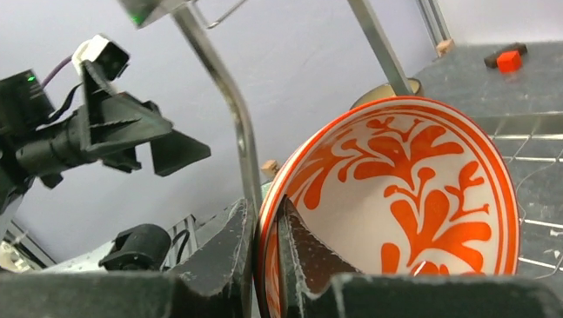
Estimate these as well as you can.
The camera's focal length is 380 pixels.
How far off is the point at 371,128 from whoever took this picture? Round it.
Depth: 0.15 m.
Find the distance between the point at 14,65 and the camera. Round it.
0.65 m or so.
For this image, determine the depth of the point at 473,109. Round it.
It's 0.60 m away.
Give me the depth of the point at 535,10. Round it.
Estimated at 0.68 m.
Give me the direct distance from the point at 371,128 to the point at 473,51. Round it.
Looks like 0.75 m.
